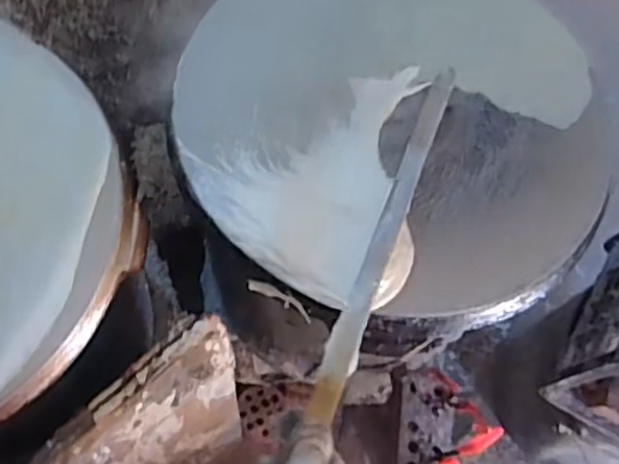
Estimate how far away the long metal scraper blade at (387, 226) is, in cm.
53.3
